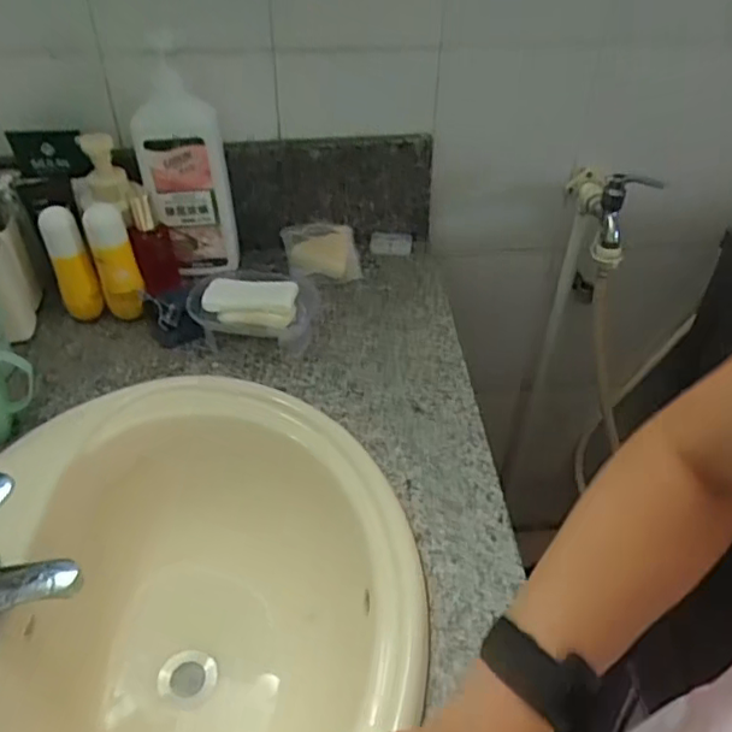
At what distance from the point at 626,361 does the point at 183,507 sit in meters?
0.845

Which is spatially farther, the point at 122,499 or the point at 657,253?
the point at 657,253

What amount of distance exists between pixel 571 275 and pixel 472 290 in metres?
0.150

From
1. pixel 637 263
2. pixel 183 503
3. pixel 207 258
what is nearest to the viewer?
pixel 183 503

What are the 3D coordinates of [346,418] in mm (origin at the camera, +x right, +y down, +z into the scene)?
(-21, 56, 740)

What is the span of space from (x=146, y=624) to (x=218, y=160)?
513 mm

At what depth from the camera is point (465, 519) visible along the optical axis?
2.153ft

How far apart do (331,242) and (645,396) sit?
758 millimetres

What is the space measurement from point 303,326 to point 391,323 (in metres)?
0.108

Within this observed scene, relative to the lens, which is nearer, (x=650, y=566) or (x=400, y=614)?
(x=650, y=566)

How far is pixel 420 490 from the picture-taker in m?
0.677

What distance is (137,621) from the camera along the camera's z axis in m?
0.685

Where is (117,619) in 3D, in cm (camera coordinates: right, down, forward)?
(-24.3, 24.7, 67.7)

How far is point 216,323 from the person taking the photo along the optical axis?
790 mm

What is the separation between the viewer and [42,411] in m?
0.748

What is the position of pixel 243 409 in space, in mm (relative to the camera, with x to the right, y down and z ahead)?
(-128, 46, 724)

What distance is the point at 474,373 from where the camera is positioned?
1.213m

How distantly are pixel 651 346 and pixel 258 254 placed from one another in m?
0.717

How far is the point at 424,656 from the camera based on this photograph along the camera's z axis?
0.563 metres

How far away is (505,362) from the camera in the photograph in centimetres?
120.3

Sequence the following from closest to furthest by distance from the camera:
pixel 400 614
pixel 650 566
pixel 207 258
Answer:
pixel 650 566
pixel 400 614
pixel 207 258

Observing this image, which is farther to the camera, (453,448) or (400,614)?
(453,448)

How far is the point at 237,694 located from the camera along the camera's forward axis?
69.1 cm
